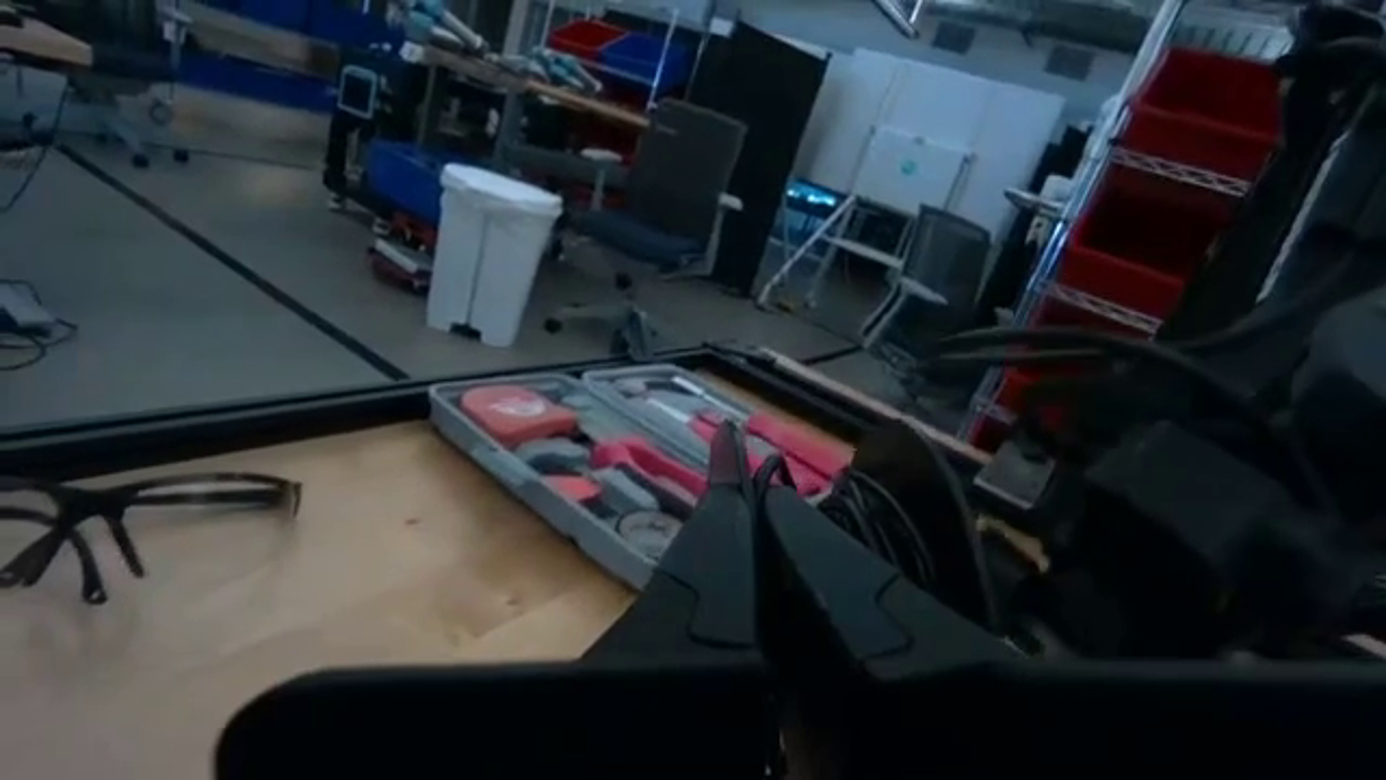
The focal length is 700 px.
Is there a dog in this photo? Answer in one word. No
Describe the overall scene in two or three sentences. A dark gripper points over a light wooden tabletop that holds a pair of black-framed glasses and an open grey case of red and pink tools. Behind the table is a dim workshop with office chairs, a white bin, a whiteboard and shelves of red containers. The view is tilted to one side.
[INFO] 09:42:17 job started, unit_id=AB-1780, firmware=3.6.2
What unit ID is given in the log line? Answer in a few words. AB-1780
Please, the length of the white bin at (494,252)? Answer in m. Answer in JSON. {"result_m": 0.62}
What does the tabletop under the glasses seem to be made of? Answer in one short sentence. It seems to be made of light-coloured wood.
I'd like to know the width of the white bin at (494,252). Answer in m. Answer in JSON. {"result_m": 0.38}
